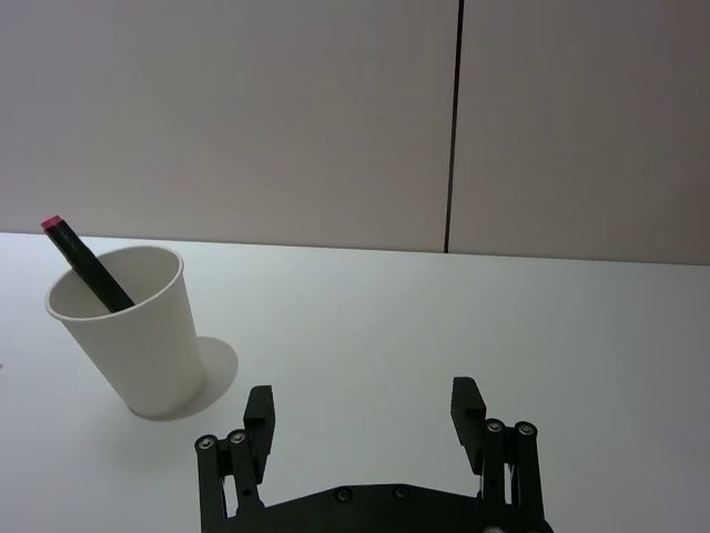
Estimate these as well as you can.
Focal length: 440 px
Compute the depth of the spot at column 328, row 181 in camera coordinates. Report lengths in cm. Leave out the unit. 47.7
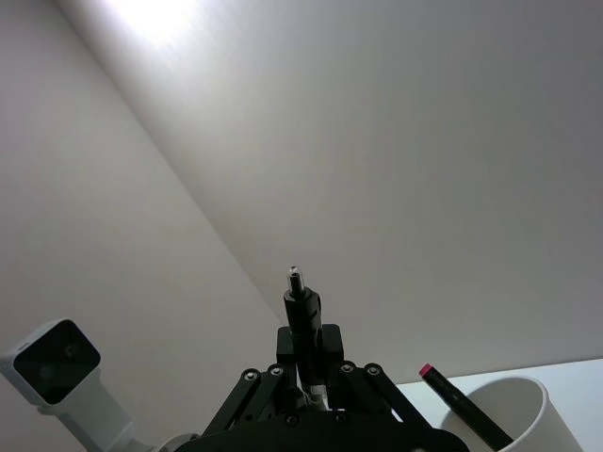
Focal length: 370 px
Compute the depth of the spot at column 515, row 350 in camera coordinates. Report lengths in cm. Leave out the unit. 49.7
